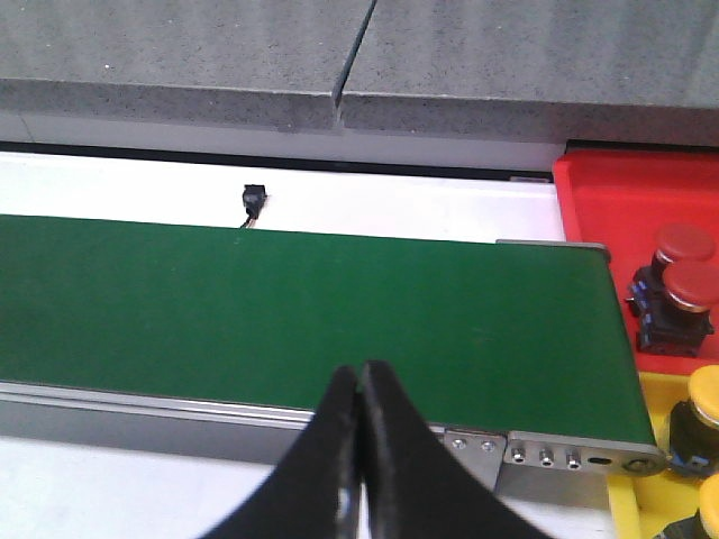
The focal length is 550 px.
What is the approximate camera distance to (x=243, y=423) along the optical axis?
323 mm

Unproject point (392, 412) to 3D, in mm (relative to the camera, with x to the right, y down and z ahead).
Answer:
(6, 25, 90)

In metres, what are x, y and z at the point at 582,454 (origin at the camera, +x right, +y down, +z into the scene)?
(0.118, 0.103, 0.291)

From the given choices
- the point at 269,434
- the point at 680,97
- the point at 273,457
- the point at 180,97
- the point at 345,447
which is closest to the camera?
the point at 345,447

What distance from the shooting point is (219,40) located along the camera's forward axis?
614 millimetres

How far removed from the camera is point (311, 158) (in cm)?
59.6

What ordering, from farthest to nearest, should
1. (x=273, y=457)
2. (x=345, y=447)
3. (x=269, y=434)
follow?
(x=273, y=457) > (x=269, y=434) > (x=345, y=447)

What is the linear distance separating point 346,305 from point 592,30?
44.5 centimetres

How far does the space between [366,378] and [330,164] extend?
1.673 feet

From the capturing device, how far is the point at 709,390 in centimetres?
30.0

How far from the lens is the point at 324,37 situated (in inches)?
24.05

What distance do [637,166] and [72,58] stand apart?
1.926 feet

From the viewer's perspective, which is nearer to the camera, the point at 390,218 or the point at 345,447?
the point at 345,447

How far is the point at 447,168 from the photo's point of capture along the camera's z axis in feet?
1.912

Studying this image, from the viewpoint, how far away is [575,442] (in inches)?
11.34

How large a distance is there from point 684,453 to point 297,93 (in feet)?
1.361

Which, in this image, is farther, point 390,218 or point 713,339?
point 390,218

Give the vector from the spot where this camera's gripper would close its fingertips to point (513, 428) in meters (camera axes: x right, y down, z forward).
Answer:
(0.081, 0.059, 0.180)

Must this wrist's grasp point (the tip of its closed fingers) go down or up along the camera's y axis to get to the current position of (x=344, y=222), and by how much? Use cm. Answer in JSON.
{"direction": "up", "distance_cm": 6.4}

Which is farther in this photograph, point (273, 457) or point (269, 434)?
point (273, 457)

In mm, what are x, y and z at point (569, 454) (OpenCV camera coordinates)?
(111, 103, 292)

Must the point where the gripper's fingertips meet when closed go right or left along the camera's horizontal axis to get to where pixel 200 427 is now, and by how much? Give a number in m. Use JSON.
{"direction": "left", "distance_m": 0.097}

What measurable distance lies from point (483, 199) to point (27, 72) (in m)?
0.487

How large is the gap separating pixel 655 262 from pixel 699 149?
0.187 m

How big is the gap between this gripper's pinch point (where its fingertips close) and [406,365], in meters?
0.216

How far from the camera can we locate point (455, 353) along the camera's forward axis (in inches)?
13.11

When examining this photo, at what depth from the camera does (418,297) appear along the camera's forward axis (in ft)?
1.203
